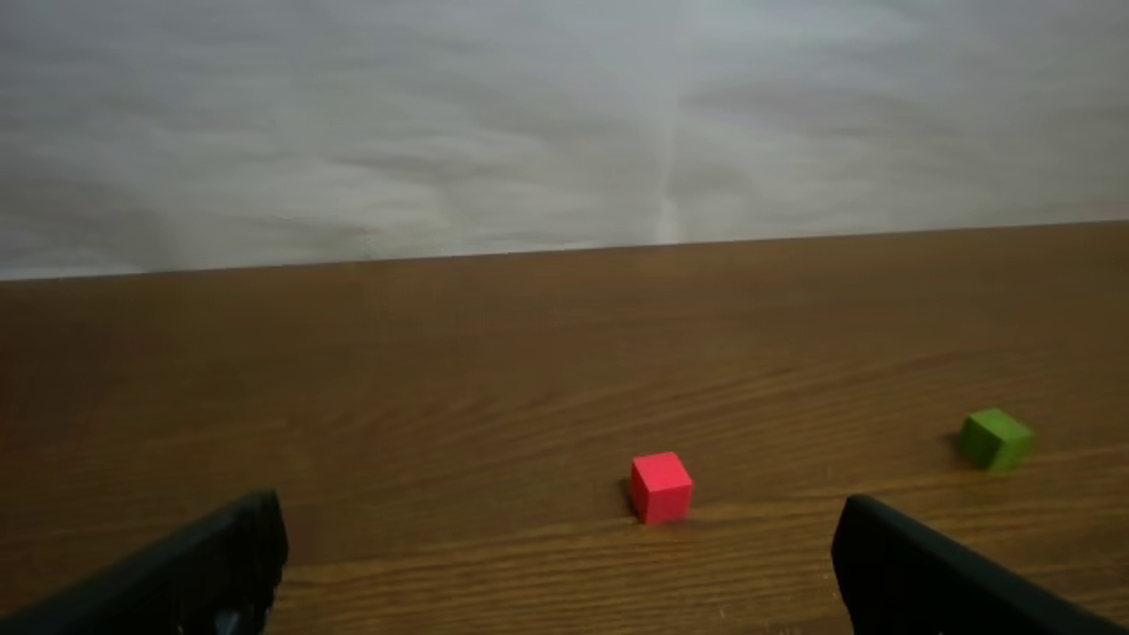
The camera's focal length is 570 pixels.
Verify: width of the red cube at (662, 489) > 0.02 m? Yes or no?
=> yes
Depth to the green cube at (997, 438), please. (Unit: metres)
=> 0.352 m, roughly.
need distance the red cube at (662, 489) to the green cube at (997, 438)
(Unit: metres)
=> It's about 0.222 m.
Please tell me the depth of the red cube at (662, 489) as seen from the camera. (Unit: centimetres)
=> The red cube at (662, 489) sits about 30.8 cm away.
